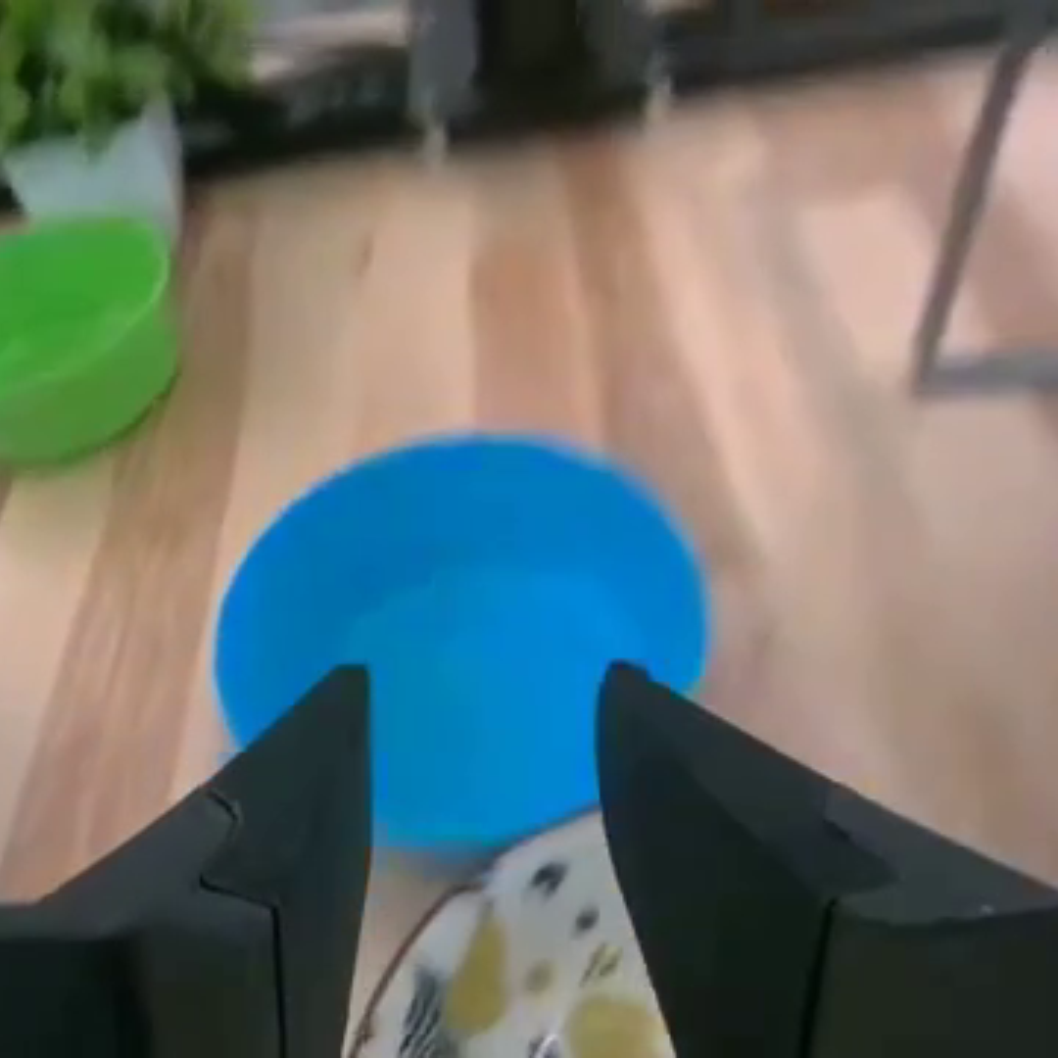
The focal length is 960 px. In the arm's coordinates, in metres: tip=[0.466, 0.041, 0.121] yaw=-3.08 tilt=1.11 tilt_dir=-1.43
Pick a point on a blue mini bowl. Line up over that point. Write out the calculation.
Blue mini bowl: at (477, 568)
Going straight down, the gripper lands at: (543, 1035)
Offset right in the picture ≈ -0.006 m
Offset up in the picture ≈ 0.133 m
Picture right, in the arm's axes = (cos(yaw), sin(yaw)) = (cos(-3.08), sin(-3.08)) = (-0.998, -0.062)
Picture up, in the arm's axes = (-sin(yaw), cos(yaw)) = (0.062, -0.998)
Move = offset right · picture right + offset up · picture up = -0.006 · (-0.998, -0.062) + 0.133 · (0.062, -0.998) = (0.014, -0.132) m
New position = tip + move = (0.466, 0.041) + (0.014, -0.132) = (0.480, -0.091) m
Distance to move = √(0.014² + (-0.132)²) = 0.133 m
Lined up before the move (within 0.02 m)? 0.133 ≥ 0.02, so no
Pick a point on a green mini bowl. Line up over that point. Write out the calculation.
Green mini bowl: at (24, 354)
Going straight down, the gripper lands at: (543, 1035)
Offset right in the picture ≈ -0.191 m
Offset up in the picture ≈ 0.274 m
Picture right, in the arm's axes = (cos(yaw), sin(yaw)) = (cos(-3.08), sin(-3.08)) = (-0.998, -0.062)
Picture up, in the arm's axes = (-sin(yaw), cos(yaw)) = (0.062, -0.998)
Move = offset right · picture right + offset up · picture up = -0.191 · (-0.998, -0.062) + 0.274 · (0.062, -0.998) = (0.208, -0.262) m
New position = tip + move = (0.466, 0.041) + (0.208, -0.262) = (0.674, -0.221) m
Distance to move = √(0.208² + (-0.262)²) = 0.335 m
Lined up before the move (within 0.02 m)? 0.335 ≥ 0.02, so no
